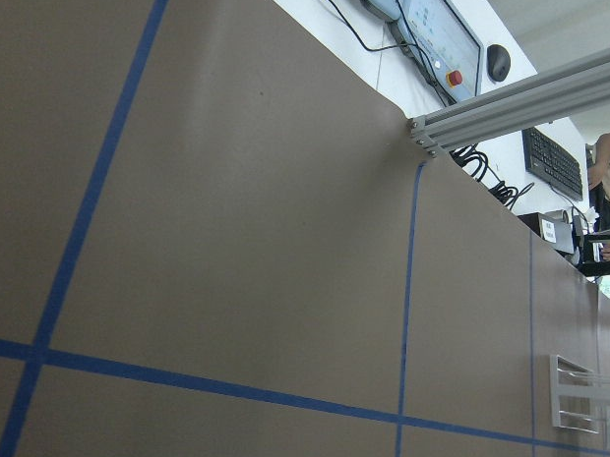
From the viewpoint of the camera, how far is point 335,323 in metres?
0.486

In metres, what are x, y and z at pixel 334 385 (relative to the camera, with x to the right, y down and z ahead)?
(0.030, 0.163, 0.472)

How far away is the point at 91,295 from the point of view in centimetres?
32.1

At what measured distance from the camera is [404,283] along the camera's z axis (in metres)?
0.587

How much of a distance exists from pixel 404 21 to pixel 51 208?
743 millimetres

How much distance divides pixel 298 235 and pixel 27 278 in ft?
0.811

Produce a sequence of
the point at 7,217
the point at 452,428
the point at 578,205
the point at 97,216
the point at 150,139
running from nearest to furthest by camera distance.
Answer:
1. the point at 7,217
2. the point at 97,216
3. the point at 150,139
4. the point at 452,428
5. the point at 578,205

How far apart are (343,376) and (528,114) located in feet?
1.253

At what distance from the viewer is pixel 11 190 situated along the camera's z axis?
0.975 feet

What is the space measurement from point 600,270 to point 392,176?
98.1 cm

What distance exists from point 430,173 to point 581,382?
67.0 cm

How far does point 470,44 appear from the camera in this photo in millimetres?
1048

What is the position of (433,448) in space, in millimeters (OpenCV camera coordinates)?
(162, 278, 575)

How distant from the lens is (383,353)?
53.5cm

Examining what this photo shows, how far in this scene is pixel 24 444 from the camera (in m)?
0.280

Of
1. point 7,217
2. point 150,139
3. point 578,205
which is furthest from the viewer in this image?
point 578,205

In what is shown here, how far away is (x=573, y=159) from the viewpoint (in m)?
1.530

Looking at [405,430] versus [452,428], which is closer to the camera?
[405,430]

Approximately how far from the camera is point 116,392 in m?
0.323

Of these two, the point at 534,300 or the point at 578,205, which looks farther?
the point at 578,205

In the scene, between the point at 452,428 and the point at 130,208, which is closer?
the point at 130,208

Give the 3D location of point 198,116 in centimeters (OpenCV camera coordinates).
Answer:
(-9.5, -10.0, 40.7)

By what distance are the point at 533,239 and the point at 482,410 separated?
1.336 feet
